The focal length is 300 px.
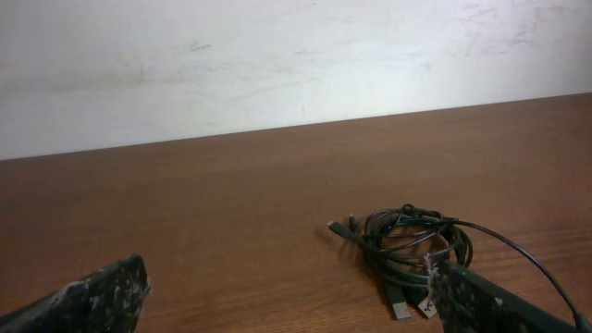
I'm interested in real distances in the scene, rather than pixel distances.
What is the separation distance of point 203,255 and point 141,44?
0.40m

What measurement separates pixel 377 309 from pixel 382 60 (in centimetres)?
49.2

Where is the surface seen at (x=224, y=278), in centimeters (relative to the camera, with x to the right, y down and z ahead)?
(-7.4, 11.3, 30.4)

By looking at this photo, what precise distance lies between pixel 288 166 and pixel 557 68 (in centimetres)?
68.1

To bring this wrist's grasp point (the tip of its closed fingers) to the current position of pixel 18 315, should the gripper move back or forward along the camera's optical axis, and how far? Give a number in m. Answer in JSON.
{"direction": "back", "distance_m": 0.037}

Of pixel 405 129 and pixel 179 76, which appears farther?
pixel 405 129

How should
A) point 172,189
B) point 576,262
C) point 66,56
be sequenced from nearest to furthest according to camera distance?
1. point 576,262
2. point 172,189
3. point 66,56

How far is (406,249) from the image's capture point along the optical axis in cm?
32.5

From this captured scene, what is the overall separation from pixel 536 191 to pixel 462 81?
343mm

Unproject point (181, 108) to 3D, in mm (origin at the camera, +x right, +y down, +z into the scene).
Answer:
(-225, -114, 586)

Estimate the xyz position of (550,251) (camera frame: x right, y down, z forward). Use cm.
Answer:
(26.7, 8.8, 31.3)

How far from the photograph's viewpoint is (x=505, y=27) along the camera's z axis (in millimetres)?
614

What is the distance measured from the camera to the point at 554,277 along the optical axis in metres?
0.28

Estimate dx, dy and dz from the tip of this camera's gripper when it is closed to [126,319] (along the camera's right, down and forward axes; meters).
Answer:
(-0.047, 0.009, -0.012)

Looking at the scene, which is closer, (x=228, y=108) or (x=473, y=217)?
(x=473, y=217)

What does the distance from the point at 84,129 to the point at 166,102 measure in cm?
16.7

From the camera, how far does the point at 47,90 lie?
531mm

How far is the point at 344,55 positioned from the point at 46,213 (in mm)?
554

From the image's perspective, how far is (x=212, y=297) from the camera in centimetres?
28.7

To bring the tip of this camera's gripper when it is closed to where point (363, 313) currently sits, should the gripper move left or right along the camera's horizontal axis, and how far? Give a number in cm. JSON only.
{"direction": "right", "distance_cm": 6.0}

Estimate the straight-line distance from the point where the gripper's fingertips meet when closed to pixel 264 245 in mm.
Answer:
255

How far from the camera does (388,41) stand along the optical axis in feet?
1.93

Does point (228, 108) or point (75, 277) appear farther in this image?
point (228, 108)

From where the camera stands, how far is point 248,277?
0.30m

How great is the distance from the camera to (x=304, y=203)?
1.333 ft

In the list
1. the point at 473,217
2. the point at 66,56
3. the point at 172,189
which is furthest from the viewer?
the point at 66,56

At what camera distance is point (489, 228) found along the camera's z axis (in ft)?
1.14
